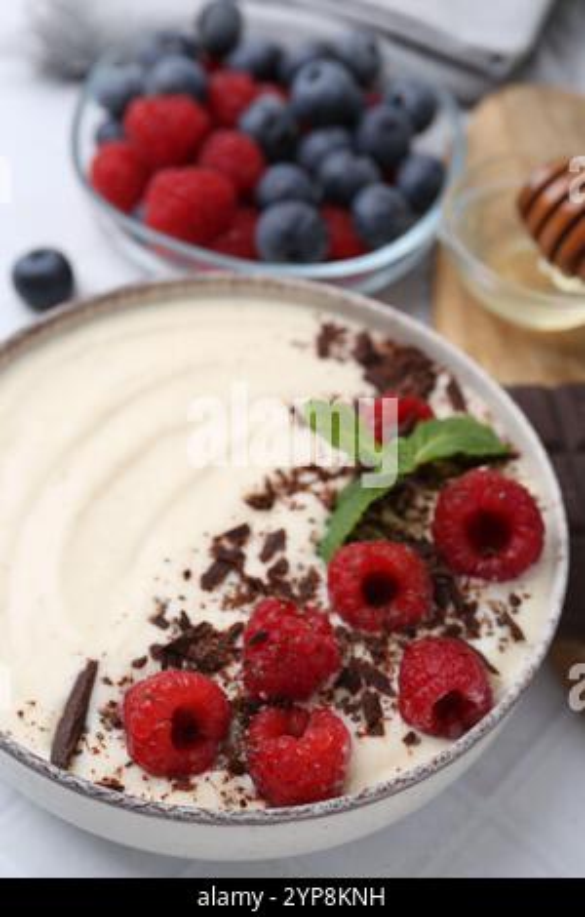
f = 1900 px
How wide is the bowl rim located at <270, 270> from the gripper's point of view? In cm, please.
about 8.0 cm
How much jaw opening does the blueberry located at <291, 233> require? In cm, please.
about 1.6 cm
Can you estimate how wide the raspberry located at <488, 525> actually is? In cm, please.
about 2.0 cm
